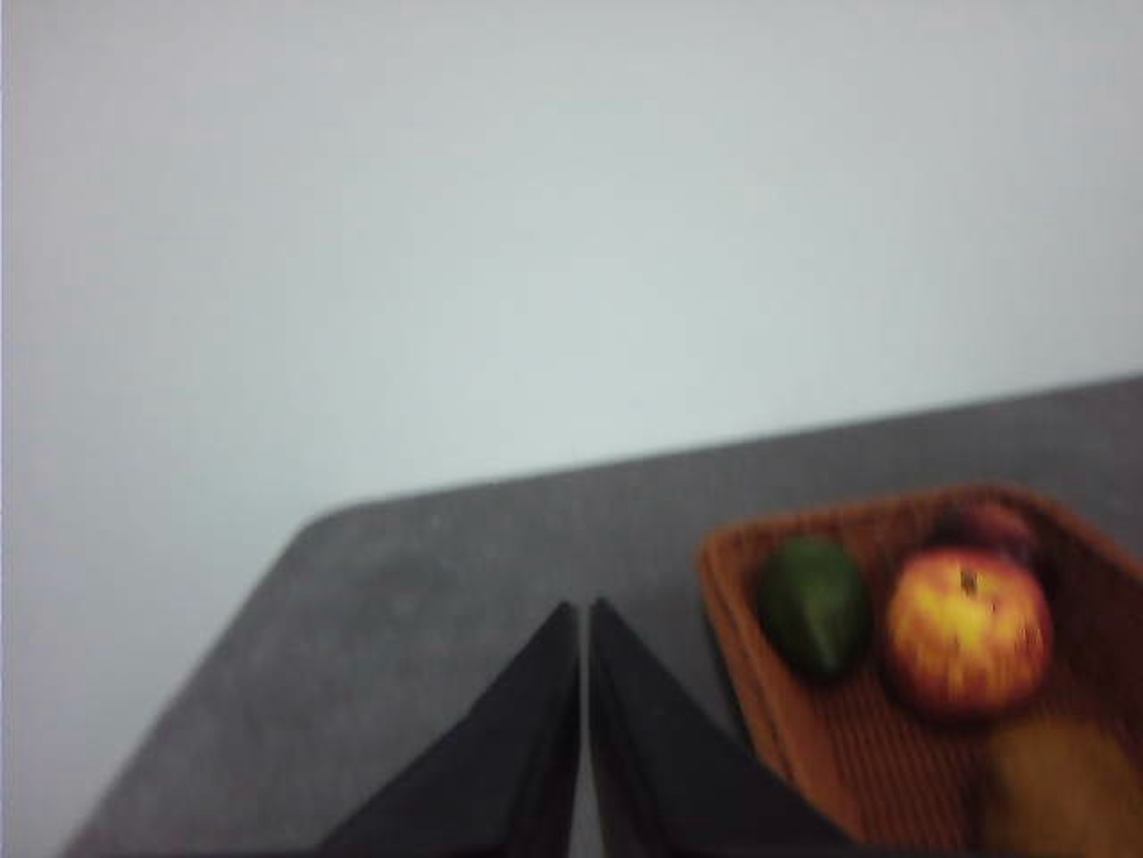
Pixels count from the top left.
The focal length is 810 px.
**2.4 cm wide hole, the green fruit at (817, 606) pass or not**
No

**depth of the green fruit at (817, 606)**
Around 39.2 cm

